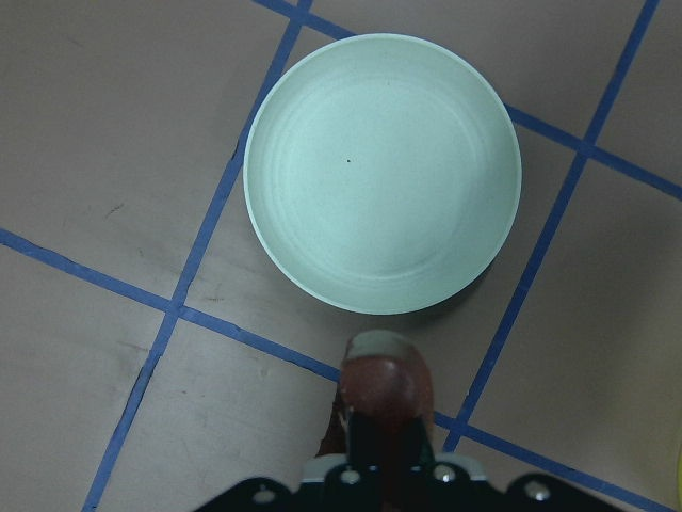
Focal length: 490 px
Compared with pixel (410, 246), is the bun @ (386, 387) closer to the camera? Yes.
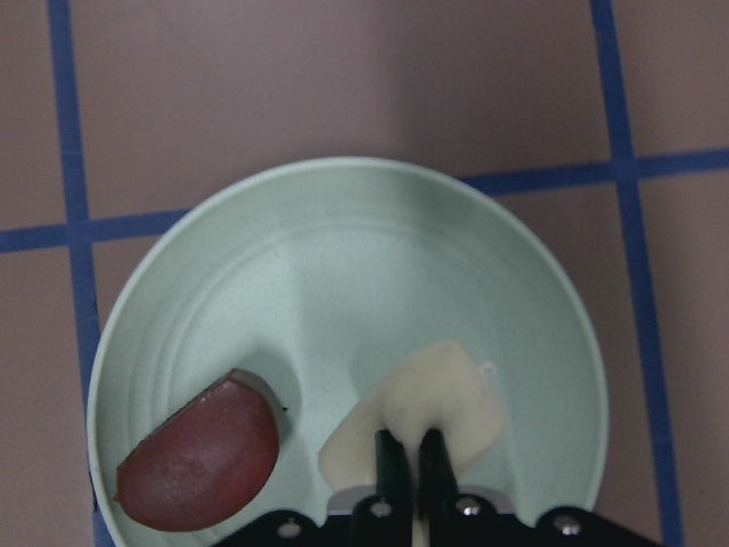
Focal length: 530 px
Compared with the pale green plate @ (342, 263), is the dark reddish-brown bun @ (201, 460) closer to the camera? Yes.
